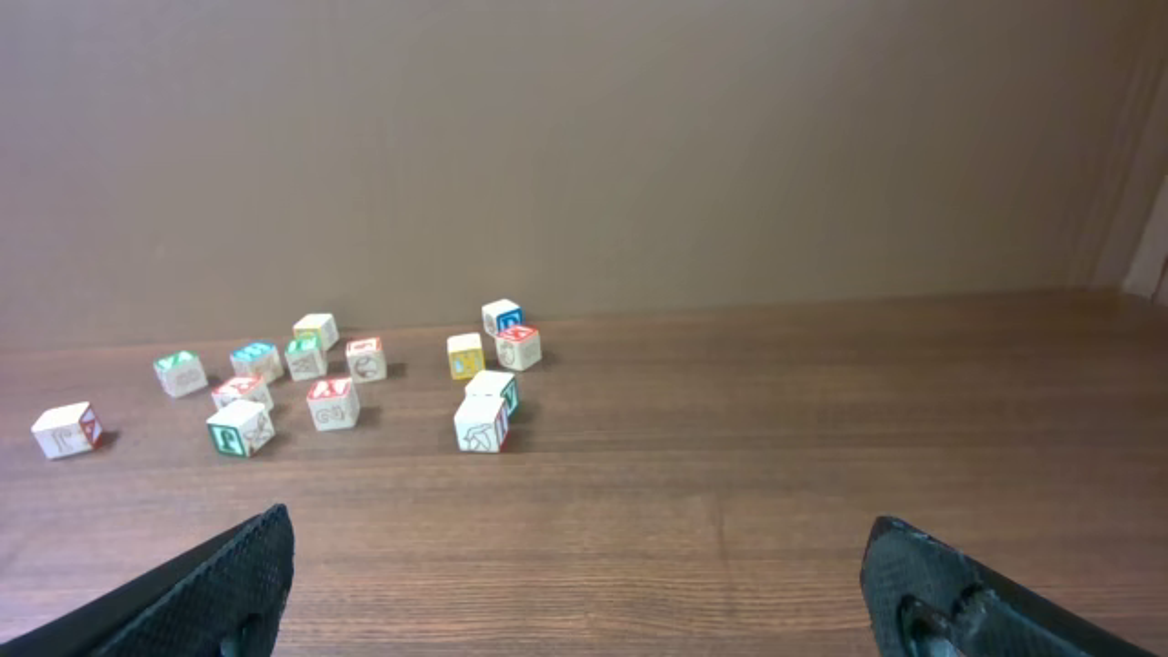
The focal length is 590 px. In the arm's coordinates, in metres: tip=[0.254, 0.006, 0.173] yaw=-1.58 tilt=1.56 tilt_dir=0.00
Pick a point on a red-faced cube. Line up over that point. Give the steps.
Red-faced cube: at (521, 347)
Spot straight below the gripper: below the image
Gap right in the image: about -0.067 m
Gap up in the image: about 0.399 m
Image right, in the arm's axes = (cos(yaw), sin(yaw)) = (cos(-1.58), sin(-1.58)) = (-0.009, -1.000)
Image up, in the arm's axes = (-sin(yaw), cos(yaw)) = (1.000, -0.009)
Move = gap right * image right + gap up * image up = -0.067 * (-0.009, -1.000) + 0.399 * (1.000, -0.009) = (0.400, 0.063) m
New position = tip + move = (0.254, 0.006) + (0.400, 0.063) = (0.654, 0.069) m
Distance to move = sqrt(0.400^2 + 0.063^2) = 0.405 m
Lined up before the move (within 0.02 m)? 0.405 >= 0.02, so no
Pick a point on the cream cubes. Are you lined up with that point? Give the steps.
Cream cubes: at (482, 424)
Spot straight below the gripper: below the image
Gap right in the image: about -0.082 m
Gap up in the image: about 0.277 m
Image right, in the arm's axes = (cos(yaw), sin(yaw)) = (cos(-1.58), sin(-1.58)) = (-0.009, -1.000)
Image up, in the arm's axes = (-sin(yaw), cos(yaw)) = (1.000, -0.009)
Move = gap right * image right + gap up * image up = -0.082 * (-0.009, -1.000) + 0.277 * (1.000, -0.009) = (0.278, 0.080) m
New position = tip + move = (0.254, 0.006) + (0.278, 0.080) = (0.532, 0.086) m
Distance to move = sqrt(0.278^2 + 0.080^2) = 0.289 m
Lined up (within 0.02 m)? 0.289 >= 0.02, so no
